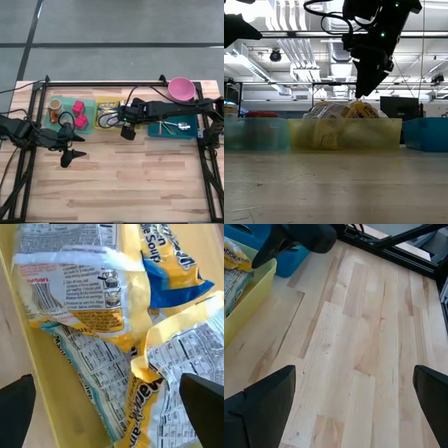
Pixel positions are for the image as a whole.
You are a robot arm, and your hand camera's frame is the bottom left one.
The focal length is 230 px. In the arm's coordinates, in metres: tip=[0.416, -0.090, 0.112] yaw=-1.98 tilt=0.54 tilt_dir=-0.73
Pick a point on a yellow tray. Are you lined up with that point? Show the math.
Yellow tray: at (69, 426)
Spot straight below the gripper: (84, 384)
Gap right in the picture ≈ -0.009 m
Gap up in the picture ≈ -0.040 m
Picture right, in the arm's axes = (cos(yaw), sin(yaw)) = (cos(-1.98), sin(-1.98)) = (-0.398, -0.917)
Picture up, in the arm's axes = (-sin(yaw), cos(yaw)) = (0.917, -0.398)
Move = gap right * picture right + gap up * picture up = -0.009 * (-0.398, -0.917) + (-0.040) * (0.917, -0.398) = (-0.033, 0.024) m
New position = tip + move = (0.416, -0.090) + (-0.033, 0.024) = (0.383, -0.066) m
Length of the move = sqrt((-0.033)^2 + 0.024^2) = 0.041 m
Lined up (within 0.02 m)? 0.041 >= 0.02, so no
